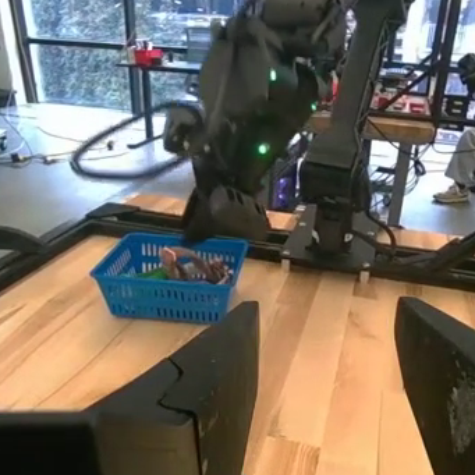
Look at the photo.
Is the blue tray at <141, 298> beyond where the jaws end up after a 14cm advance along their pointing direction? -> Yes.
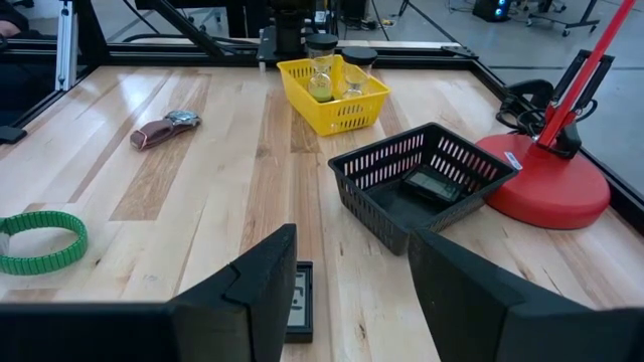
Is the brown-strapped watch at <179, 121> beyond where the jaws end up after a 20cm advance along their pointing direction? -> Yes.
